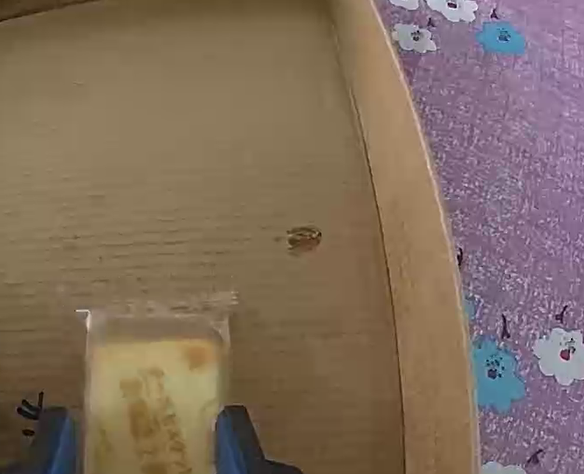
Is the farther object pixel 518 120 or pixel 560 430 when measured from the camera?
pixel 518 120

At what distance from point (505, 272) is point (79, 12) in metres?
0.208

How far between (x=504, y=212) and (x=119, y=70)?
15.5 cm

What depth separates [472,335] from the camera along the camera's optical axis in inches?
6.09

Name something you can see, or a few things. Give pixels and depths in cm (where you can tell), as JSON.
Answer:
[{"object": "clear-wrapped yellow biscuit pack", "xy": [153, 434]}, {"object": "box floor", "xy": [147, 127], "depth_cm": 18.8}]

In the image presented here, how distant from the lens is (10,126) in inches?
7.46

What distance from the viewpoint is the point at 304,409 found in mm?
142

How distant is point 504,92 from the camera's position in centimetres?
19.7

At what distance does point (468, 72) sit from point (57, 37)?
177 millimetres

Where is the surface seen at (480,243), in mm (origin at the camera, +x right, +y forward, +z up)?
(62, 169, -1)

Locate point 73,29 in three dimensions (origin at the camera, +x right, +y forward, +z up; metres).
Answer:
(-0.093, 0.216, 0.097)

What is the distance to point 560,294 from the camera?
0.521 feet

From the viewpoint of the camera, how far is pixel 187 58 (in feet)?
0.670

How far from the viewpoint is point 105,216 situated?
169 millimetres

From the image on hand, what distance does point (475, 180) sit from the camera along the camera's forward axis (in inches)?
7.07

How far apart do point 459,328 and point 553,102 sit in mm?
127

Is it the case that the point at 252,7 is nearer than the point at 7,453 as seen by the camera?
No

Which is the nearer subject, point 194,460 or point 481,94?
point 194,460
